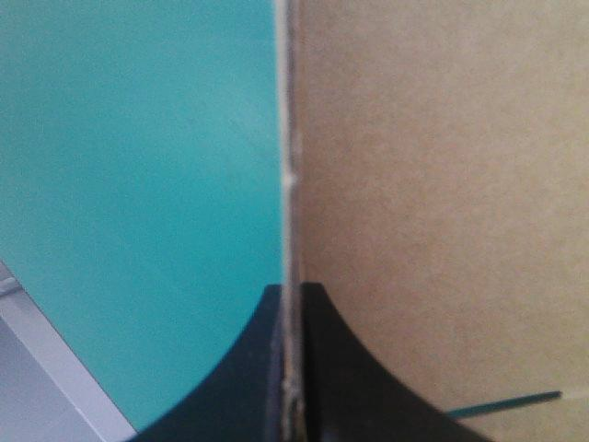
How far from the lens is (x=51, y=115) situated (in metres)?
0.387

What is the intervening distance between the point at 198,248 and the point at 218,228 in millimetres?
28

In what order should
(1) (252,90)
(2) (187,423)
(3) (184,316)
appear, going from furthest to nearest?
(3) (184,316), (1) (252,90), (2) (187,423)

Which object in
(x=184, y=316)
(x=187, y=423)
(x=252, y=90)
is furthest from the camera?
(x=184, y=316)

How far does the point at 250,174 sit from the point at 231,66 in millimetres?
70

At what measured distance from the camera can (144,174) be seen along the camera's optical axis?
35.2 cm

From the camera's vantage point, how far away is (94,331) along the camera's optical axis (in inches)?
17.46

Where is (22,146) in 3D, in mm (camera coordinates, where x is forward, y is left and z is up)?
(418, 244, 47)

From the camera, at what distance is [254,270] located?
1.057 feet

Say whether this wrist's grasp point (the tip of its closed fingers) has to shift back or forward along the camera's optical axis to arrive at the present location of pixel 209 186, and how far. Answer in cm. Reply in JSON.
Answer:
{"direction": "forward", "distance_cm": 20.3}

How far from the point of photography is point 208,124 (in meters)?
0.309

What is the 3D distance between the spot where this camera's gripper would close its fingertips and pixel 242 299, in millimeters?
221

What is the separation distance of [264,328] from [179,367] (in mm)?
334

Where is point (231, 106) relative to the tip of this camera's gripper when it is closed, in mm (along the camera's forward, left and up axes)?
(175, 40, 91)

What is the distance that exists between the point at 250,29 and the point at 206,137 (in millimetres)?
78

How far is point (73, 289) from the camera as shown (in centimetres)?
44.3

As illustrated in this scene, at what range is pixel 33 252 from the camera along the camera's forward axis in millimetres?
460

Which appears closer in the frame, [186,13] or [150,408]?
[186,13]

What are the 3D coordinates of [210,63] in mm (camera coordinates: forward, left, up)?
(295, 52, 87)

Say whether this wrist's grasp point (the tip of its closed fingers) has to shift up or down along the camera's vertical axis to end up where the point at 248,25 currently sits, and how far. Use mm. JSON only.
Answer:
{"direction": "up", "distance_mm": 135}

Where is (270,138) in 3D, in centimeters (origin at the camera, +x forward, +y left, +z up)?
(28.7, 1.3, 3.8)

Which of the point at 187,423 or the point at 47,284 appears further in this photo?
the point at 47,284

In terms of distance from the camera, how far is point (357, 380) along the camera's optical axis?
7.4 centimetres

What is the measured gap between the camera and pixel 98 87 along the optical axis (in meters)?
0.351

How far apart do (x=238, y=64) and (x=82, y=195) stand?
0.656 feet

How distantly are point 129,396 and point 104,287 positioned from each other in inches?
4.46
